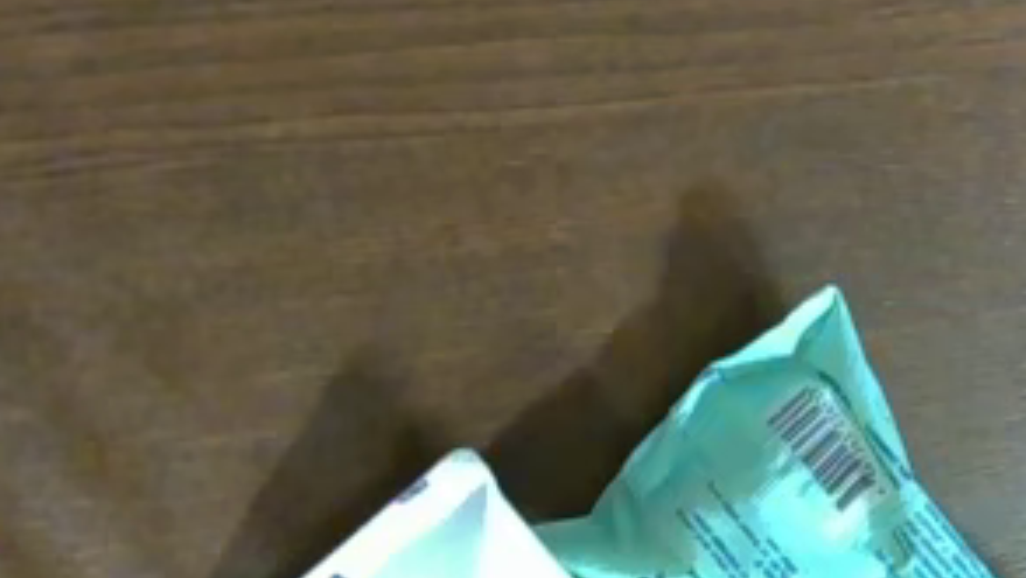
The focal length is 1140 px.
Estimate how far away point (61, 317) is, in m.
0.22
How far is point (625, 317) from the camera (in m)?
0.24
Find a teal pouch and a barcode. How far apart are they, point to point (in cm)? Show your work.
Teal pouch: pixel (765, 534), depth ≈ 21.5 cm
Barcode: pixel (814, 425), depth ≈ 22.0 cm
Gap across the image ≈ 2.2 cm
Depth gap = 22.0 − 21.5 = 0.5 cm
Total distance = √(gap across the image² + depth gap²) = √(2.2² + 0.5²) = 2.3 cm
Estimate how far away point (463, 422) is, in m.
0.24
